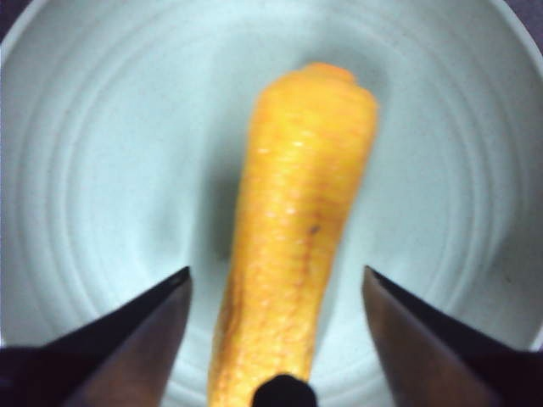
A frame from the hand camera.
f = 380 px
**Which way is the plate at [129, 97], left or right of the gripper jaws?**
The side of the gripper that the plate is on is the left.

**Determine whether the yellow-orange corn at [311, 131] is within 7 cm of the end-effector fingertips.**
Yep

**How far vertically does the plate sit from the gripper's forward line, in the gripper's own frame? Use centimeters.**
Measured in the wrist cam image, the plate's vertical distance from the end effector's aim line is 5.7 cm up.

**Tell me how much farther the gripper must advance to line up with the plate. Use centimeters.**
The forward distance from the fingertips along the approach axis to the plate is 3.2 cm.

